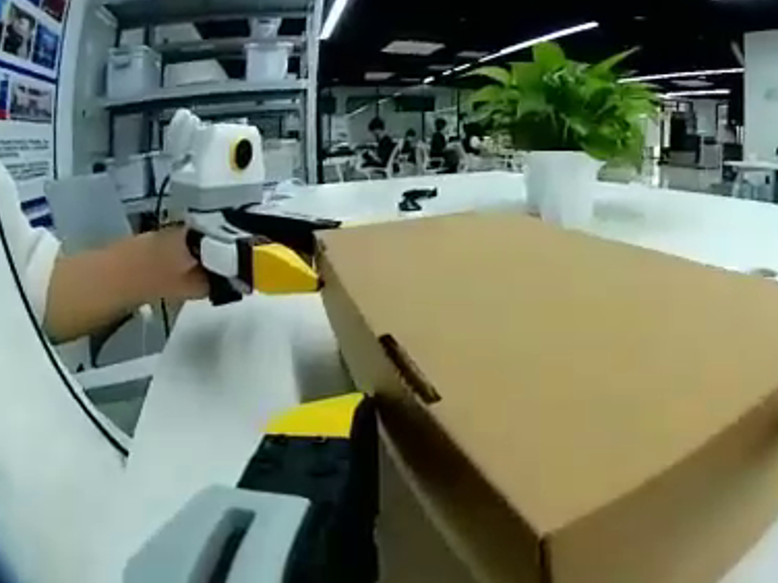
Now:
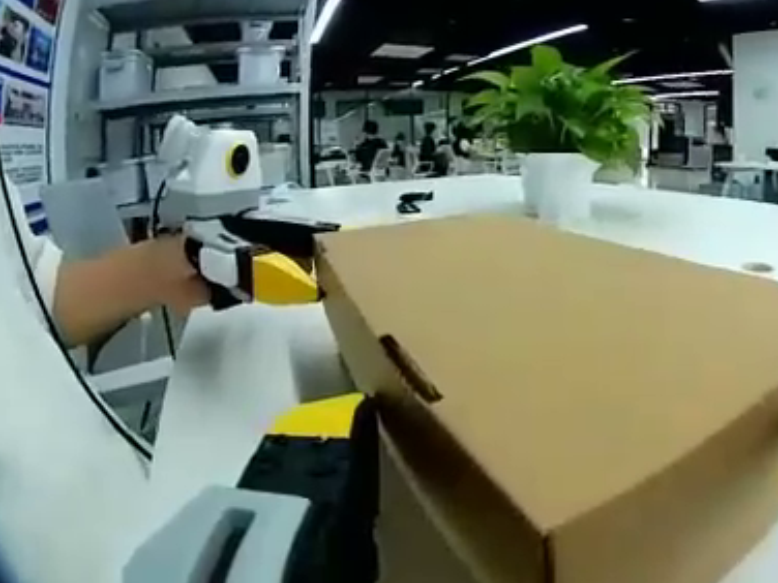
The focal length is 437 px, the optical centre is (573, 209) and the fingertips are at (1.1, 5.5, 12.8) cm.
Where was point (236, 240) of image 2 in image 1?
[238, 232]
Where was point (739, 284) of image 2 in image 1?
[741, 284]
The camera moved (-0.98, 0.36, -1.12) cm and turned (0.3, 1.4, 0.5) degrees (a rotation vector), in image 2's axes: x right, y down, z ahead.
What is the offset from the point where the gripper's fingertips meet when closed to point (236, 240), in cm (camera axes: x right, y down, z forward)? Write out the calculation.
In image 1: (238, 232)
Lens distortion: too large to triangulate
Estimated depth ≈ 22.2 cm
Right of the camera ≈ -22.0 cm
Down from the camera ≈ 2.1 cm
Offset = (right, down, depth) − fingertips = (-22.0, 2.1, 22.2) − (1.1, 5.5, 12.8) = (-23.1, -3.4, 9.4) cm
Between the fingers? no
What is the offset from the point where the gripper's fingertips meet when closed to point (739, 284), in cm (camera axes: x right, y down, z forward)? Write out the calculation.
In image 1: (741, 284)
Lens distortion: small
Corrected for the turn = (741, 284) rotated by (-0.3, -1.4, -0.5) degrees = (730, 284)
Disparity in x = 730 − 739 = -9 px, too small to triangulate
Estimated depth ≈ 16.3 cm
Right of the camera ≈ 6.6 cm
Down from the camera ≈ 3.0 cm
Offset = (right, down, depth) − fingertips = (6.6, 3.0, 16.3) − (1.1, 5.5, 12.8) = (5.5, -2.5, 3.5) cm
Between the fingers? no
